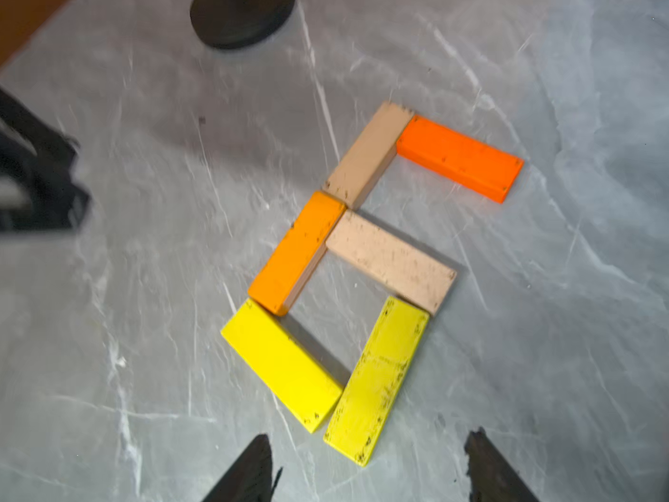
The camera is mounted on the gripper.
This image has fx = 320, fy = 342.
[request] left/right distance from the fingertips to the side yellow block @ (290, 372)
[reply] Roughly 52 mm left.
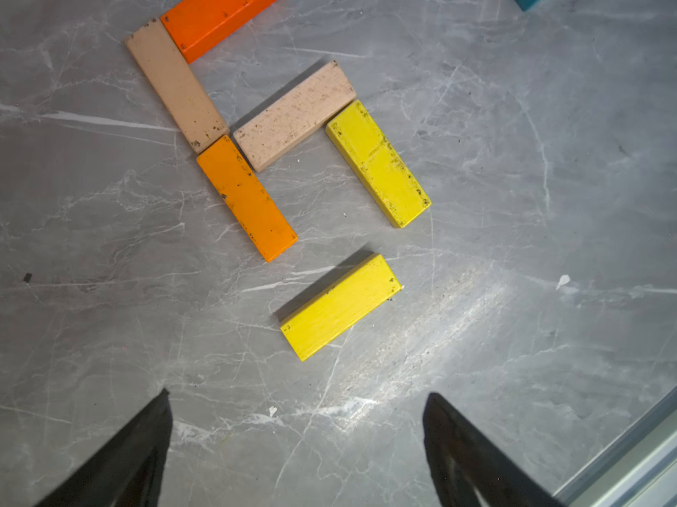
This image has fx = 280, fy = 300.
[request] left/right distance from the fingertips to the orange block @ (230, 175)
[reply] Roughly 49 mm left.
